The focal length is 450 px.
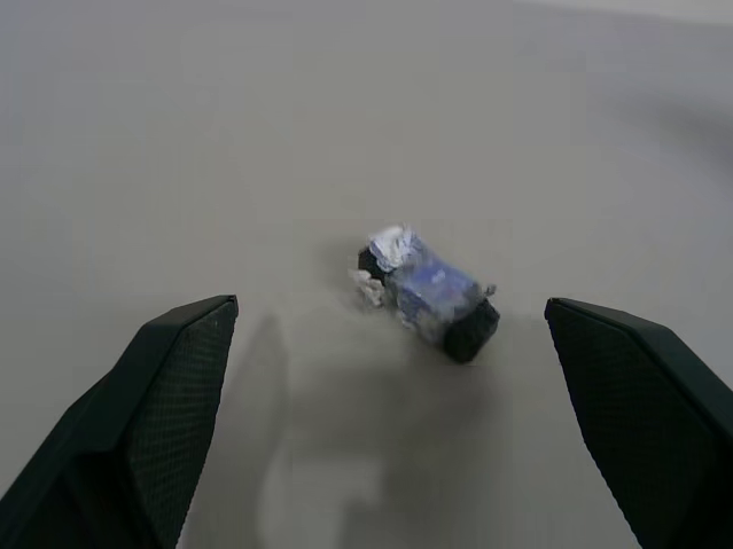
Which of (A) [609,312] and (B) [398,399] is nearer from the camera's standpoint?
(A) [609,312]

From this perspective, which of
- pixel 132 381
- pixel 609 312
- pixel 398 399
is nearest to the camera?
pixel 132 381

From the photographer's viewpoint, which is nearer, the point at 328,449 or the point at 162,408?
the point at 162,408

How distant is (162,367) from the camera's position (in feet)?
0.21

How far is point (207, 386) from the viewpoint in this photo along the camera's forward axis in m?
0.08

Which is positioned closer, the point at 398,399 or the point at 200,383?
the point at 200,383

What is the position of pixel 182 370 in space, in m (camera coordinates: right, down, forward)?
(-0.029, 0.015, 0.071)

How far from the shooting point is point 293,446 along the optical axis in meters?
0.10

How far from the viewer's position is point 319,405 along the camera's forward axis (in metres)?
0.11

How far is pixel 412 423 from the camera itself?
10.8cm

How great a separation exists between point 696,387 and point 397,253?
2.79 inches

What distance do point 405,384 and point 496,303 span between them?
0.118 feet

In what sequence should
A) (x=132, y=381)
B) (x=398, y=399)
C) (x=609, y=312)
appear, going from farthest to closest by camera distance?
(x=398, y=399)
(x=609, y=312)
(x=132, y=381)

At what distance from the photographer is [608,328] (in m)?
0.08

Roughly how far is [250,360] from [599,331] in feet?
0.27

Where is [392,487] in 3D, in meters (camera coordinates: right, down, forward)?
(0.006, 0.047, 0.099)

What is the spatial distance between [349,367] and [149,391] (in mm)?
61

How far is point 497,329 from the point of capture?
124 millimetres

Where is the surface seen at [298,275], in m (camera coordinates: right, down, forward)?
(-0.019, 0.000, 0.131)

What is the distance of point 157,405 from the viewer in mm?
64

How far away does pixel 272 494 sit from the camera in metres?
0.10
